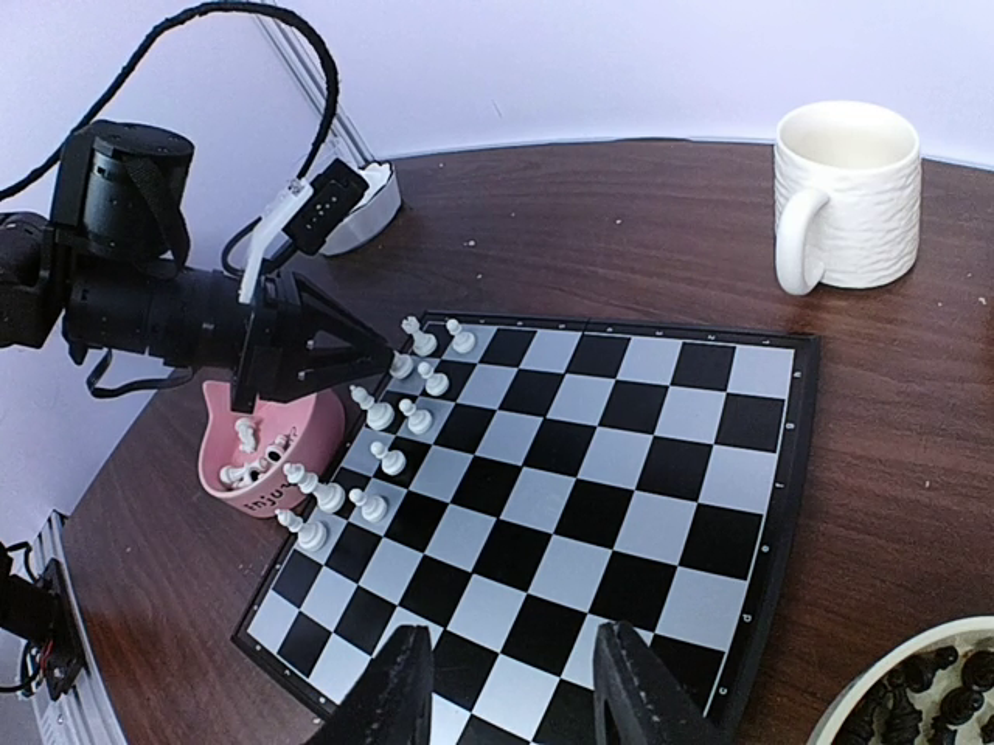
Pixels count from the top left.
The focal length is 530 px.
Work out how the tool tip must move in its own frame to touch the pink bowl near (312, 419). Left: 5.3 inches / down: 3.3 inches / forward: 9.4 inches.
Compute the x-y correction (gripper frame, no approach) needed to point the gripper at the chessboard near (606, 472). Right: 1.9 inches / down: 2.5 inches.
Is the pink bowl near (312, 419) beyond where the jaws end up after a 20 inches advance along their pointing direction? Nope.
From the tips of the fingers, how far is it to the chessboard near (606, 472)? 6.7 inches.
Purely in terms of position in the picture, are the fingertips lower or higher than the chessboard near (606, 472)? Lower.
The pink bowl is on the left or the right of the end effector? Left.
